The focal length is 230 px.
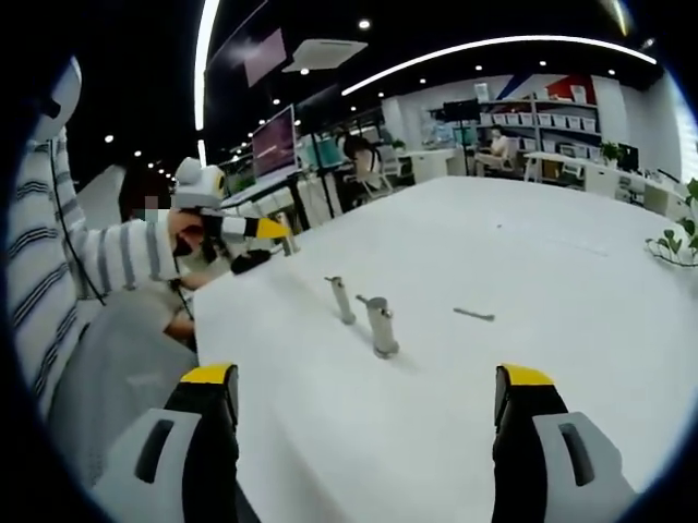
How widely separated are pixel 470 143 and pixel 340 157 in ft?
8.850

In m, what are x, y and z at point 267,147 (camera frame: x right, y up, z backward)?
(-0.363, 0.466, -0.769)

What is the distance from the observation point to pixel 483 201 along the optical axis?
61.3 centimetres

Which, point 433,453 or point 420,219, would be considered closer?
point 433,453

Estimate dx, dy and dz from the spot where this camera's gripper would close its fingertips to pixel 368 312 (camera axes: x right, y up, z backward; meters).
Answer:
(0.003, 0.020, -0.082)

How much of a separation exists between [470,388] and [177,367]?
14.03 inches

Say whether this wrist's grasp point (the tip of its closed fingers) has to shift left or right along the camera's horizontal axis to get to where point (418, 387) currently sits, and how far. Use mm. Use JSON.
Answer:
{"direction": "right", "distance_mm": 49}

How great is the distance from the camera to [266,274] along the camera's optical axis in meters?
0.474

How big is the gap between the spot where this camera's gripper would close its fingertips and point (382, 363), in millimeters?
103

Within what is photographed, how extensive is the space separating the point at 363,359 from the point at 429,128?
6.014 meters

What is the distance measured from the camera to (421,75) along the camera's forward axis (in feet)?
12.939

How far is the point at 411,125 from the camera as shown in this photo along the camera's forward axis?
5117 mm

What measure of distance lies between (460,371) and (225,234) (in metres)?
0.319

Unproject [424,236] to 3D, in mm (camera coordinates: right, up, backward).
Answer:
(134, 61, -464)

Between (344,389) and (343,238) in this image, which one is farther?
(343,238)

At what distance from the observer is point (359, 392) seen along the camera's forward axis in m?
0.194

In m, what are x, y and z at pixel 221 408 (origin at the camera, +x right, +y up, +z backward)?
(-0.053, -0.054, -0.064)

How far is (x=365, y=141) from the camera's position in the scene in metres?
2.186

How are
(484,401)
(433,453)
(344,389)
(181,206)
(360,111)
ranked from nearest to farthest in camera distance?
(433,453)
(484,401)
(344,389)
(181,206)
(360,111)

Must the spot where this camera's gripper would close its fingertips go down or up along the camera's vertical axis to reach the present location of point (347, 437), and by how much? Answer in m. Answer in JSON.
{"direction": "down", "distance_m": 0.081}

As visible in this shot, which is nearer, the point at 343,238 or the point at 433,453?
the point at 433,453

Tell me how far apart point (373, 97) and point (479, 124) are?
2703mm

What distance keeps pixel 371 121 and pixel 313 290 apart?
584.4 cm

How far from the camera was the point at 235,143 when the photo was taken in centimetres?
408.9

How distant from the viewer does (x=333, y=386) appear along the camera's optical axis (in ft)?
0.674

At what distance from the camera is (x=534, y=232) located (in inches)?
14.80

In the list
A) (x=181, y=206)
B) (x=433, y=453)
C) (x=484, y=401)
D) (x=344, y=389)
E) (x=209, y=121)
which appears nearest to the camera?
(x=433, y=453)
